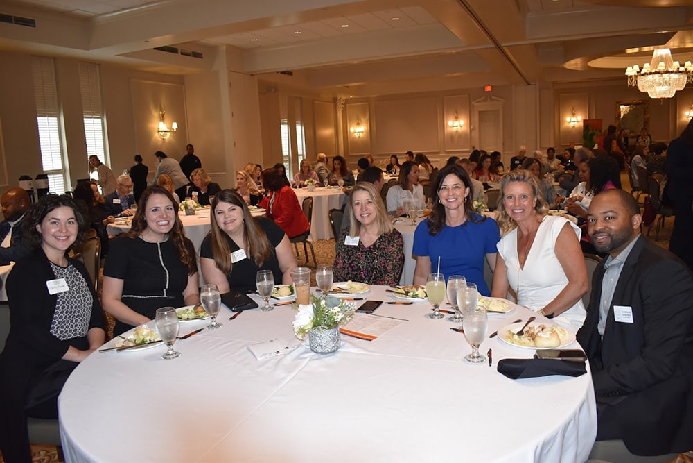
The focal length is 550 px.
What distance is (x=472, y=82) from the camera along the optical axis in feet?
57.7

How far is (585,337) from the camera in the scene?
2143 mm

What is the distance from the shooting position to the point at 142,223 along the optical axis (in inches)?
116

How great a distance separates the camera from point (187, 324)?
7.41 ft

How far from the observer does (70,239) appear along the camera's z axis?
2.51m

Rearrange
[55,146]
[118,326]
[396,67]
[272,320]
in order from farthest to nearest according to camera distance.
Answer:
[396,67], [55,146], [118,326], [272,320]

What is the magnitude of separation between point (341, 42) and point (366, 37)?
0.62m

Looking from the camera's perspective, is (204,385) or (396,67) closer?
(204,385)

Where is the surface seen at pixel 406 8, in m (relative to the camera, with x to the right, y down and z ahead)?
(1.03, -3.81, 9.35)

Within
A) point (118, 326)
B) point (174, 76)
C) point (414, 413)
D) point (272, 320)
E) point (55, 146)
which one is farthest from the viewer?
point (174, 76)

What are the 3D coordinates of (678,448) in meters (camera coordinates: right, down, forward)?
(1.06, 0.69, 1.74)

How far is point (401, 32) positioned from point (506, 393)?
34.5 feet

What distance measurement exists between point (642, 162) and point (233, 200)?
10.5 metres

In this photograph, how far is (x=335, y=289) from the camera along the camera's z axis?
2604 mm

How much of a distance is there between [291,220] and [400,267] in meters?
3.34

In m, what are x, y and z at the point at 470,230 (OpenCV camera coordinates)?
(0.72, -0.01, 3.15)

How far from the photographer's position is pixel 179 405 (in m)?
1.54

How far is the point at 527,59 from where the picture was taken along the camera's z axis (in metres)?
12.8

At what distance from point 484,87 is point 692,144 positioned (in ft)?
45.8

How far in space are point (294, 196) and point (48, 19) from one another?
543 centimetres

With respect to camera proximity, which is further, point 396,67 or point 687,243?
point 396,67

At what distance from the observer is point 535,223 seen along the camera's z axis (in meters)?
2.76

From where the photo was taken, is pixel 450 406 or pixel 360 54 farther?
pixel 360 54
